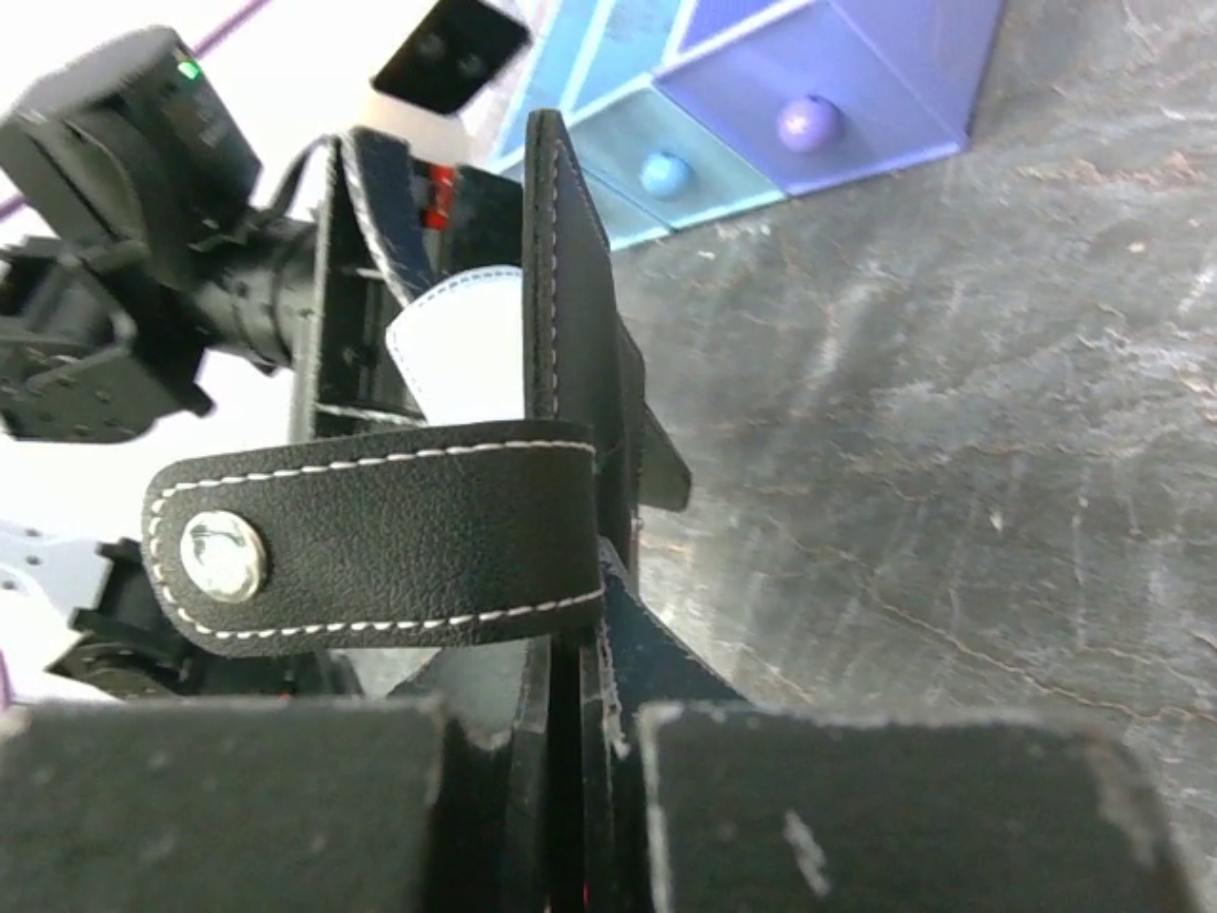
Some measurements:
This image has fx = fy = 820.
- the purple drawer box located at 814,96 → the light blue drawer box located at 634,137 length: 3.2 inches
